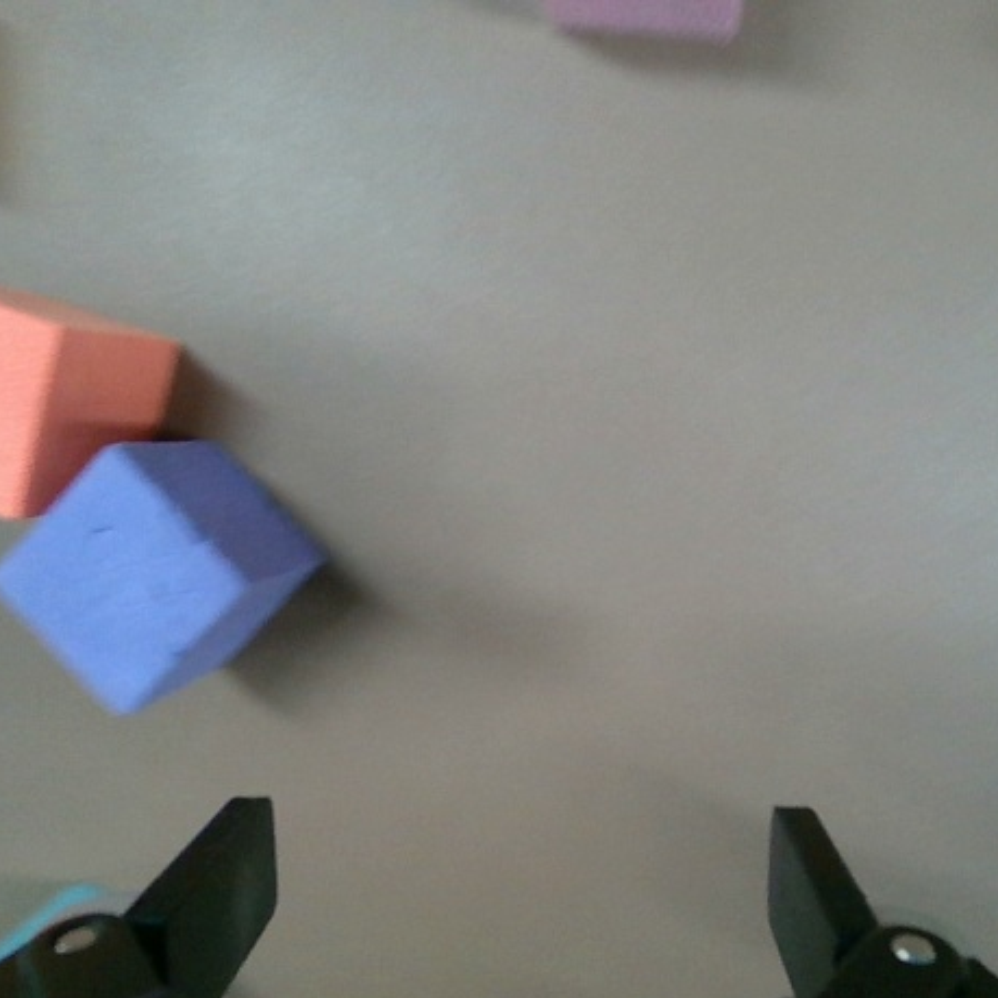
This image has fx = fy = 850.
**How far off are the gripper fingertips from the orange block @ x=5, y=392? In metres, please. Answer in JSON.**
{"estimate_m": 0.201}

